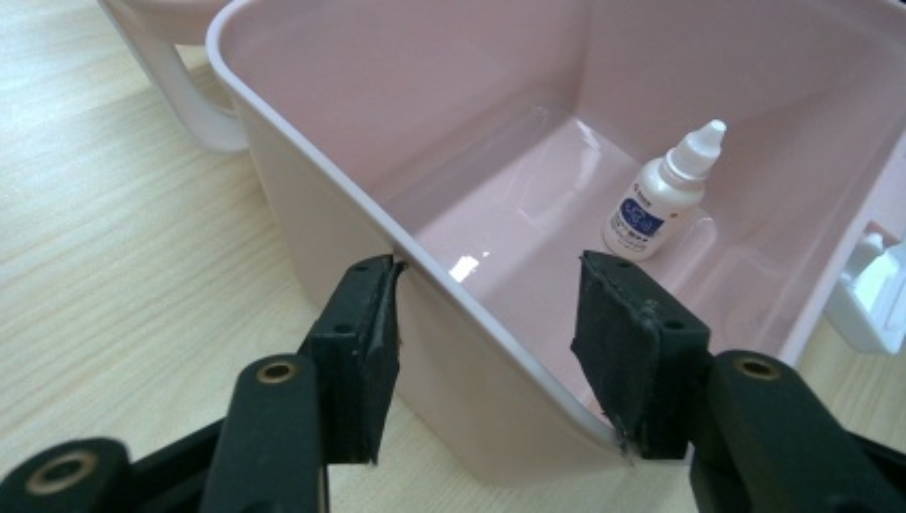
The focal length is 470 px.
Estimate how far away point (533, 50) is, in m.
0.260
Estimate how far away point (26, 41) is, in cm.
28.0
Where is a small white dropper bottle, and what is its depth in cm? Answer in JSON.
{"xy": [661, 197], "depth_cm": 21.0}
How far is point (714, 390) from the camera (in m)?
0.065
